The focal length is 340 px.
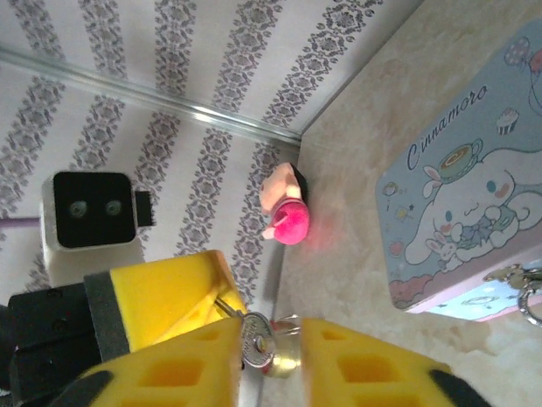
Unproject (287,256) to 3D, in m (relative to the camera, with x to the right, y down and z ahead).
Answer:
(0.036, 0.117, 0.765)

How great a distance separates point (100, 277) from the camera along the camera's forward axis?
0.417 feet

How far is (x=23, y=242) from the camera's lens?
27.54 inches

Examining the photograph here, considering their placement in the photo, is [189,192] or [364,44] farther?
[189,192]

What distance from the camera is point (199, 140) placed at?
33.96 inches

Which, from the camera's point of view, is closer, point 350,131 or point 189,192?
point 350,131

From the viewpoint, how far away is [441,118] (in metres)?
0.255

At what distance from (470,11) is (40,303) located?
0.459m

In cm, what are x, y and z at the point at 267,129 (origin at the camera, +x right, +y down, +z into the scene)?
(-1.0, -19.4, 89.5)

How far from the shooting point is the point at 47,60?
767mm

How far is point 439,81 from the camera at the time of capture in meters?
0.388

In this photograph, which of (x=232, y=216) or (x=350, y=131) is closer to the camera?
(x=350, y=131)

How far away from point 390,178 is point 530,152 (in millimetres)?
127

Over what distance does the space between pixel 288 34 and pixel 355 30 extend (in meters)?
0.114

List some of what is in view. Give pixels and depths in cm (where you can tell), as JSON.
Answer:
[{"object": "pale blue tin", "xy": [462, 202], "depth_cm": 21.9}, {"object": "silver key", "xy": [256, 340]}, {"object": "ring", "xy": [524, 308]}]

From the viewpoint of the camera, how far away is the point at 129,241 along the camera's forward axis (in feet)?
0.639

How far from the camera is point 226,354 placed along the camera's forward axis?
0.070 meters

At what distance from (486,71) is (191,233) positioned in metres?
0.691
